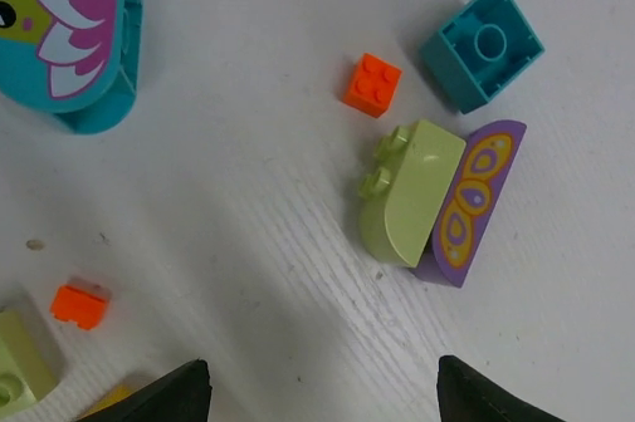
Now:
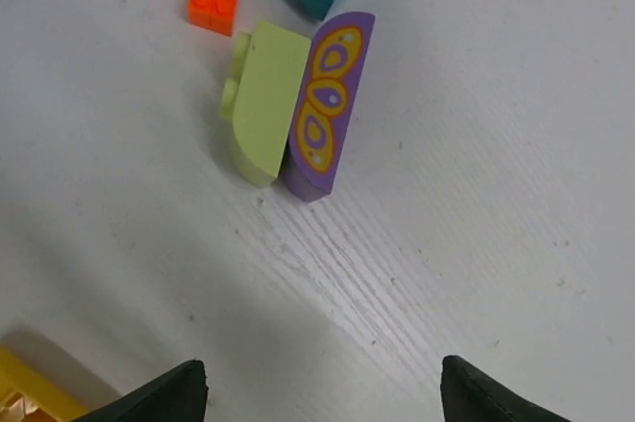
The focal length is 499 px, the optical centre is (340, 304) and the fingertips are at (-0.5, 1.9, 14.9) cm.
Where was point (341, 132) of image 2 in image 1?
[479, 231]
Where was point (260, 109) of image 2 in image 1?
[411, 203]
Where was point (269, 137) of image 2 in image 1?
[414, 229]
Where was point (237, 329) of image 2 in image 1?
[339, 394]
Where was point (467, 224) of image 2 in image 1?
[564, 318]
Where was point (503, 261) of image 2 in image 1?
[592, 356]
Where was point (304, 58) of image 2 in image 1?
[457, 158]
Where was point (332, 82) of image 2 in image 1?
[479, 184]
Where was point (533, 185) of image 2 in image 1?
[630, 286]
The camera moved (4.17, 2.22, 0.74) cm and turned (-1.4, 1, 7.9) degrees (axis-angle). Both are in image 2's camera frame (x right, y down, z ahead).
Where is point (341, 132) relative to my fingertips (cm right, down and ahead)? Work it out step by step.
Match in image 1: (479, 231)
Lens distortion: small
Without the rotation = (479, 231) rotated by (1.4, -1, -7.9) degrees = (458, 201)
Shift in x = 458 − 341 = 117 px
Pixels from centre = 458 − 340 = 118 px
Depth = (focal length × move right − pixels from centre × move ahead) / shift = (499 × 4.17 − 118 × 0.74) / 117 = (2080.83 − 87.32) / 117 = 1993.51 / 117 = 17.0 cm
Right of the camera = (x − centre x) × depth / focal length = (341 − 340) × 17.0 / 499 = 0.0 cm
Down from the camera = (y − centre y) × depth / focal length = (132 − 304) × 17.0 / 499 = -5.9 cm
Offset = (right, down, depth) − fingertips = (0.0, -5.9, 17.0) − (-0.5, 1.9, 14.9) = (0.5, -7.8, 2.1) cm
Would closing now pinch that exact spot? no
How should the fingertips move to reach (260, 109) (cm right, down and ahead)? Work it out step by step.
Match in image 1: (411, 203)
Lens distortion: small
Without the rotation = (411, 203) rotated by (1.4, -1, -7.9) degrees = (387, 182)
Shift in x = 387 − 260 = 127 px
Pixels from centre = 387 − 340 = 47 px
Depth = (focal length × move right − pixels from centre × move ahead) / shift = (499 × 4.17 − 47 × 0.74) / 127 = (2080.83 − 34.78) / 127 = 2046.05 / 127 = 16.1 cm
Right of the camera = (x − centre x) × depth / focal length = (260 − 340) × 16.1 / 499 = -2.6 cm
Down from the camera = (y − centre y) × depth / focal length = (109 − 304) × 16.1 / 499 = -6.3 cm
Offset = (right, down, depth) − fingertips = (-2.6, -6.3, 16.1) − (-0.5, 1.9, 14.9) = (-2.1, -8.2, 1.2) cm
Would closing now pinch that exact spot? no
